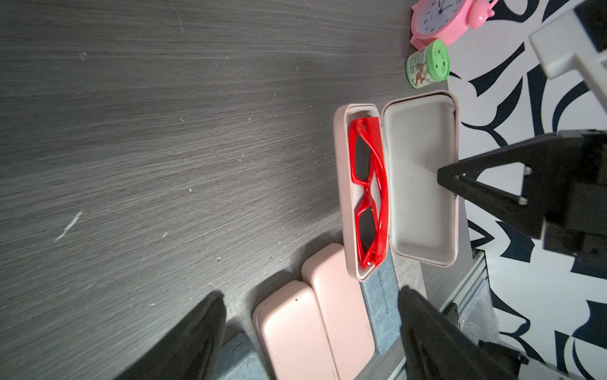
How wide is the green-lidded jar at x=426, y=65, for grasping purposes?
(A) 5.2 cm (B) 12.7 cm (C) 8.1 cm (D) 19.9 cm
C
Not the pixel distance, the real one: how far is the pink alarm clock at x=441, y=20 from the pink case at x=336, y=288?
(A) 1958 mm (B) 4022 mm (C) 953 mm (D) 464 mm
D
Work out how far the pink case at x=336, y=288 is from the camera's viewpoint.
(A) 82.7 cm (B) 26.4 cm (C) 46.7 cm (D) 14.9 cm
B
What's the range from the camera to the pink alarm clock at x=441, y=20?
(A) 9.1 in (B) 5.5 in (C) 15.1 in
C
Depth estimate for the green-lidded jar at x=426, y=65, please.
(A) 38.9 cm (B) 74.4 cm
A
